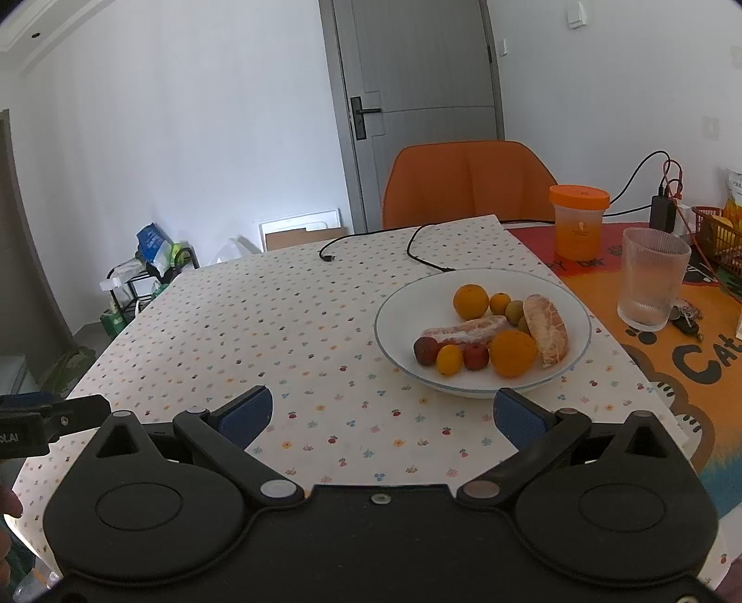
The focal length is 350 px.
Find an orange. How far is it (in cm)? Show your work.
Position in the image: (470, 300)
Endpoints: (453, 305), (489, 298)
Size in the image = √((489 - 453)² + (305 - 298)²) = 37 px
Real size ≈ 3.9 cm
Depth = focal length × real size / size in the image = 350 × 3.9 / 37 = 36.9 cm
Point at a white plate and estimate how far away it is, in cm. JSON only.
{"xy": [423, 304], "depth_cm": 38.9}
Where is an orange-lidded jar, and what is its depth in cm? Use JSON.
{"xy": [580, 208], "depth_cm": 44.6}
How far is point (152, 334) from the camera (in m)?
0.465
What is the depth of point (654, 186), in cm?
70.5
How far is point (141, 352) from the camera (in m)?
0.423
